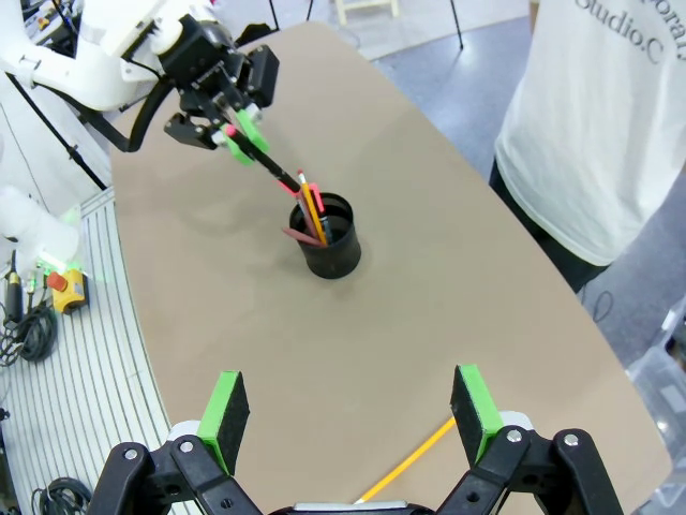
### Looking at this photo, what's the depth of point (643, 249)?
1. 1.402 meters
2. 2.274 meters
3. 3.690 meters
1.

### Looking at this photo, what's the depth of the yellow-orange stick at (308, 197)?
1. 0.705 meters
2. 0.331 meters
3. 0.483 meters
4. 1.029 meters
3.

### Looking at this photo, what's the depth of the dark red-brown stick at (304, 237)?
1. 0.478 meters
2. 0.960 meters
1.

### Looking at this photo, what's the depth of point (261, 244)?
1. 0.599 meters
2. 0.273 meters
1.

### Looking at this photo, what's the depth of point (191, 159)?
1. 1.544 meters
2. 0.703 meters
2.

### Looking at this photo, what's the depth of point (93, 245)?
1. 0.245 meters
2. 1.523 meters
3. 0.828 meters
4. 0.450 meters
3.

